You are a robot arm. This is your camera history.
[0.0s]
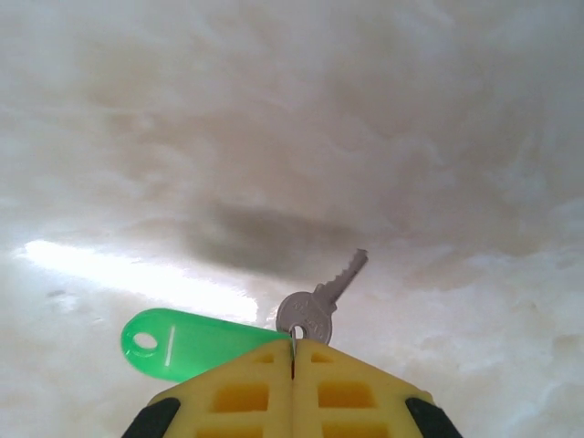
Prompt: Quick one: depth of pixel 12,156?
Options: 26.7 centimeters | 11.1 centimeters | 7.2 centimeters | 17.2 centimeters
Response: 11.1 centimeters

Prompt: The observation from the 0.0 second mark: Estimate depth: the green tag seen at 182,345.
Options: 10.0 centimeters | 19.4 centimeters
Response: 10.0 centimeters

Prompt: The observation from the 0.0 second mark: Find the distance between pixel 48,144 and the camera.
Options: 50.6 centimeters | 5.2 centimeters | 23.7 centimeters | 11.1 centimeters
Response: 11.1 centimeters

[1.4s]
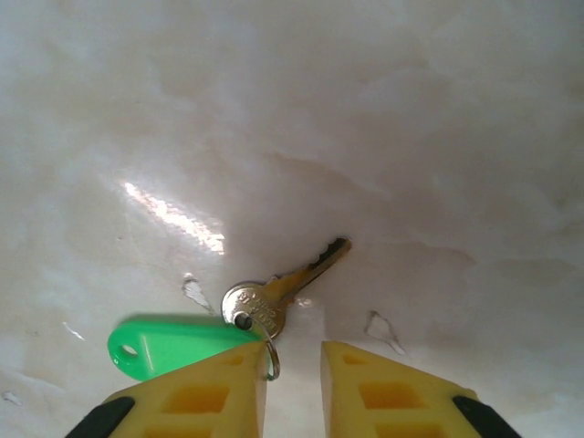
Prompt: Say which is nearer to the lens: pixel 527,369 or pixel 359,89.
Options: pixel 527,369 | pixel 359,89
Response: pixel 359,89

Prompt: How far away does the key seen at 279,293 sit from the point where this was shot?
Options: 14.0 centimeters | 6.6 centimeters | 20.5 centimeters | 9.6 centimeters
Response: 9.6 centimeters

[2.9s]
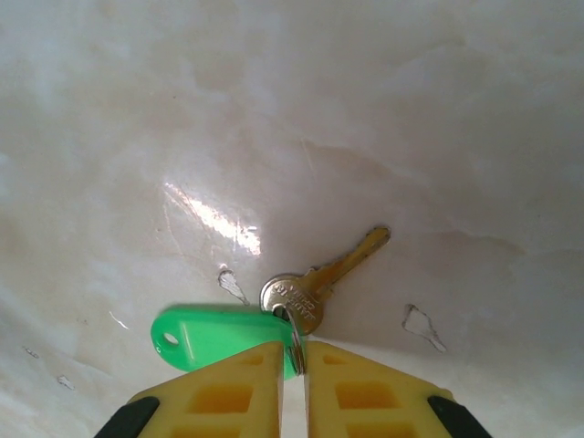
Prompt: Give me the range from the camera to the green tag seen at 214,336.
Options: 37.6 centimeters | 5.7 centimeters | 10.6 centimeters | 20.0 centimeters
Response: 10.6 centimeters

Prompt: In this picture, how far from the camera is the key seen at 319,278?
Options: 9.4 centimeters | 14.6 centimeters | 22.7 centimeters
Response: 9.4 centimeters

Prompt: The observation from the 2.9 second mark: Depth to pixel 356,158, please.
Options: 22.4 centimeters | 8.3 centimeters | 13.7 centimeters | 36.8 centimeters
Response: 8.3 centimeters

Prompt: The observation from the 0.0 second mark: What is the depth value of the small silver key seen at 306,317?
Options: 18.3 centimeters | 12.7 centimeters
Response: 12.7 centimeters

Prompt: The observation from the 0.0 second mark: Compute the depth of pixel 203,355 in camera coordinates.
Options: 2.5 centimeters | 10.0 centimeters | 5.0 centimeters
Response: 10.0 centimeters

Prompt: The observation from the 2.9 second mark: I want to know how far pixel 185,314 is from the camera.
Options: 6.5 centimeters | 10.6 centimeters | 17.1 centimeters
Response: 10.6 centimeters

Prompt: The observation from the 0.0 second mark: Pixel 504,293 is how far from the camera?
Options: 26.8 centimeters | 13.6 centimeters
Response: 13.6 centimeters

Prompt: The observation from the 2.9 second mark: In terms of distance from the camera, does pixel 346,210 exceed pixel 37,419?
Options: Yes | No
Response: No

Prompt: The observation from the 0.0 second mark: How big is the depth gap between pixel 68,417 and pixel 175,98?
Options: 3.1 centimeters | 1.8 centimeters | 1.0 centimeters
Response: 3.1 centimeters

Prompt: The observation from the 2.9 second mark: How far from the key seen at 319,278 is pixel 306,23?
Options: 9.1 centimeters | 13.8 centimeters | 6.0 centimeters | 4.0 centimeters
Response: 6.0 centimeters

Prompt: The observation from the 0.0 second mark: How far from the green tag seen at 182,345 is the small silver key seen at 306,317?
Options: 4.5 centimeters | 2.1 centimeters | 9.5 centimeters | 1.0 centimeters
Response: 4.5 centimeters

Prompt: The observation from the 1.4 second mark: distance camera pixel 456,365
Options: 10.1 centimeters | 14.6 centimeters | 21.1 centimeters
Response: 10.1 centimeters

